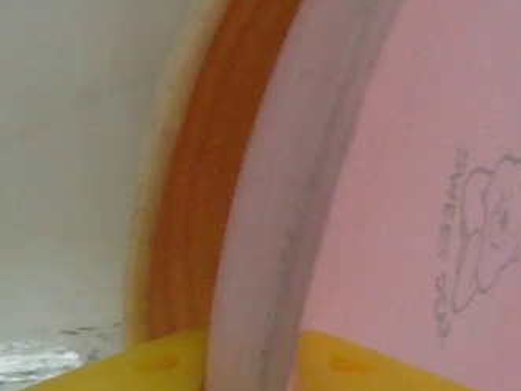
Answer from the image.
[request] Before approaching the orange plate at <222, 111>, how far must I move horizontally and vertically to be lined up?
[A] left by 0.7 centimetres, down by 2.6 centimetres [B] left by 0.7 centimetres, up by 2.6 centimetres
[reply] [B] left by 0.7 centimetres, up by 2.6 centimetres
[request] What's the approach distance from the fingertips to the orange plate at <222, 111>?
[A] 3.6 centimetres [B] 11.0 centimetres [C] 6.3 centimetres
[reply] [A] 3.6 centimetres
